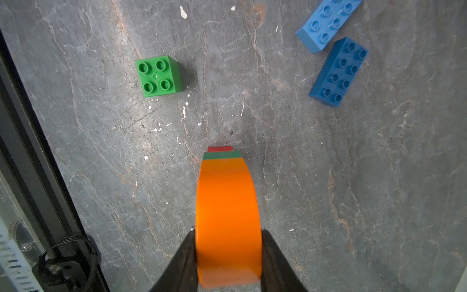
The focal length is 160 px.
How close are the fingertips to the orange dome at x=228, y=202, distance-wise?
Options: 2.6 centimeters | 1.5 centimeters
=> 2.6 centimeters
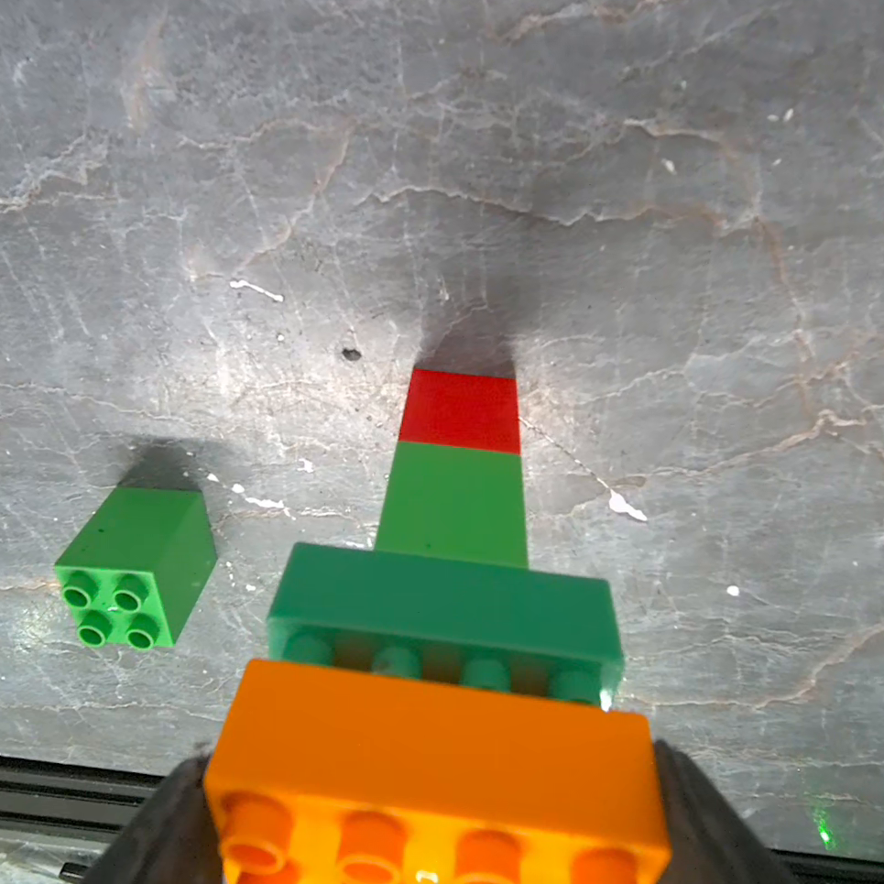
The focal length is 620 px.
How close are the fingertips to the top orange brick at x=436, y=744, distance-wise?
=> 1.2 centimeters
